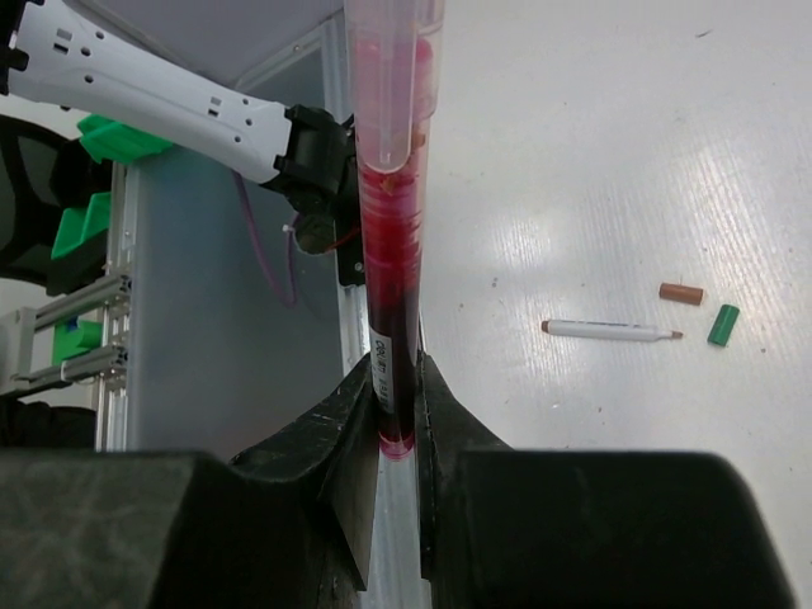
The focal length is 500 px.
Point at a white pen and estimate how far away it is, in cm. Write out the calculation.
Location: (553, 326)
Opposite edges: (542, 327), (682, 335)
Size in the image = sqrt((682 - 542)**2 + (335 - 327)**2) = 140 px
Physical size ~ 11.3 cm
Depth = focal length * physical size / size in the image = 500 * 11.3 / 140 = 40.4 cm
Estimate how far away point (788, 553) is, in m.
0.337
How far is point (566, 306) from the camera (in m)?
0.448
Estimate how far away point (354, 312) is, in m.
0.566
